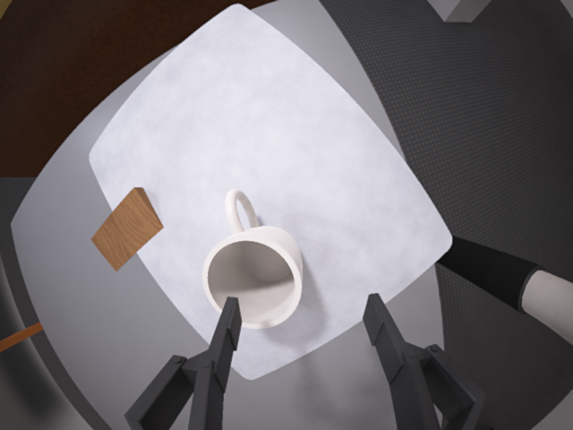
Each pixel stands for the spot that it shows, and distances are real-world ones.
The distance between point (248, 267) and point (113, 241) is 22.5 centimeters.
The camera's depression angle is 82 deg.
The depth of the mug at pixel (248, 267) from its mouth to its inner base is 9.1 centimeters.
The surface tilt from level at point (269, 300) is 87 deg.
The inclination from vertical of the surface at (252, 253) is 90 deg.
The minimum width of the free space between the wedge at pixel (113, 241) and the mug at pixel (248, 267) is 11.5 centimeters.
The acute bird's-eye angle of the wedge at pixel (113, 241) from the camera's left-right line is 34 deg.
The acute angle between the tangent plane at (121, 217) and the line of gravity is 73 deg.
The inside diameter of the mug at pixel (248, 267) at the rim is 7.4 centimeters.
